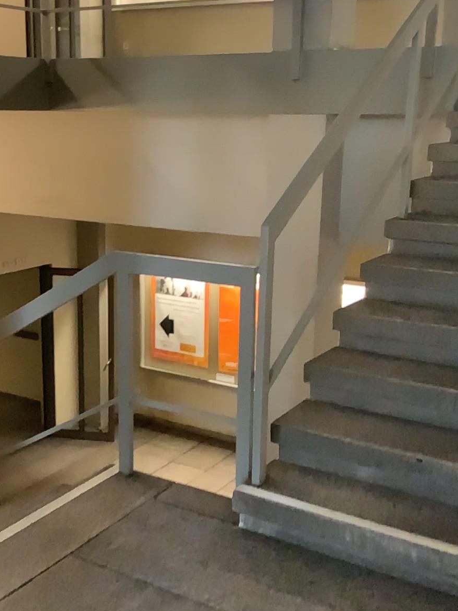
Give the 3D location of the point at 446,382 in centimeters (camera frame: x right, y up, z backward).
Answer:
(83, -29, -328)

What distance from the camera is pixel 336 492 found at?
297 centimetres

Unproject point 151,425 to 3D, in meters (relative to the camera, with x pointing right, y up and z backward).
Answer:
(-0.32, -0.50, -3.48)

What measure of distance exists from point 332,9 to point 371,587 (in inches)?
135

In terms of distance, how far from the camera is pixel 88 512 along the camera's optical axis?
3.09 metres

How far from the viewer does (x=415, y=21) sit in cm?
406

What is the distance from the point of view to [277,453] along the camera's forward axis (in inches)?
125

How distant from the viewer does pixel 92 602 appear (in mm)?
2534

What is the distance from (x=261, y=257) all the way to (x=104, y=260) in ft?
2.28

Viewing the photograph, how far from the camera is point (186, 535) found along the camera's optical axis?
2.95m

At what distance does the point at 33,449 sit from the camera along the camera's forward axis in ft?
11.6

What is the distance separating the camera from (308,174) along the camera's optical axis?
3.12 meters

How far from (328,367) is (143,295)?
0.81 m

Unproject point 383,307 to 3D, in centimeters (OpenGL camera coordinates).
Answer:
(66, -1, -367)

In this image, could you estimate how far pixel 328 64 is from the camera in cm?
499
